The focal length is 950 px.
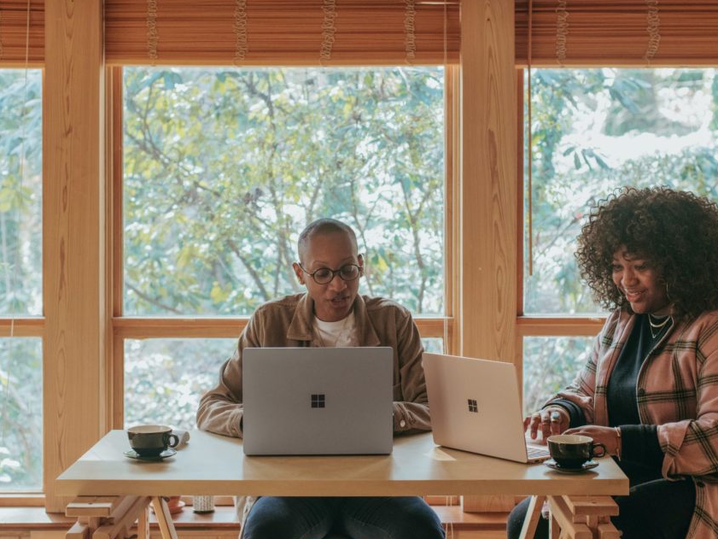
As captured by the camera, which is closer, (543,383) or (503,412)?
(503,412)

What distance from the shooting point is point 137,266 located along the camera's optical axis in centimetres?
331

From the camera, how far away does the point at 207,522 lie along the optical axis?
3.13m

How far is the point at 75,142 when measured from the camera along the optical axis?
3149mm

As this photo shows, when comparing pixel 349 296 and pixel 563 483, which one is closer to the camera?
pixel 563 483

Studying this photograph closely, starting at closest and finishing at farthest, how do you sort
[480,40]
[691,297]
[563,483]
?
[563,483] < [691,297] < [480,40]

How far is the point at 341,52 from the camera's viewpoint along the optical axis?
321cm

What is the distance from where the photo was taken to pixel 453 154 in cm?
328

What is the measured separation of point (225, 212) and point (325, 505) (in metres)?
1.25

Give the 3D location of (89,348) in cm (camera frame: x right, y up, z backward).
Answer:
(-89, -26, -316)

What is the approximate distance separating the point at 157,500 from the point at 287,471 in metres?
0.51

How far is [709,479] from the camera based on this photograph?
225 cm

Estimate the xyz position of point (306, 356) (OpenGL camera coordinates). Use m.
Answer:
(-0.12, -0.19, -2.09)

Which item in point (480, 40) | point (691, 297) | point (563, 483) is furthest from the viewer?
point (480, 40)

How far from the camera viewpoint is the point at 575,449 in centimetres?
204

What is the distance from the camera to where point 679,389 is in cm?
233

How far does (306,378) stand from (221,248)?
132 centimetres

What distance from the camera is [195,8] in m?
3.20

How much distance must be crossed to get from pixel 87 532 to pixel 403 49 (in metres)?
1.91

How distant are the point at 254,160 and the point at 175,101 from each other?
34cm

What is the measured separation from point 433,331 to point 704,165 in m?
1.11

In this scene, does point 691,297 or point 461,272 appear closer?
point 691,297

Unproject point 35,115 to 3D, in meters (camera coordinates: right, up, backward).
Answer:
(-1.12, 0.53, -3.29)
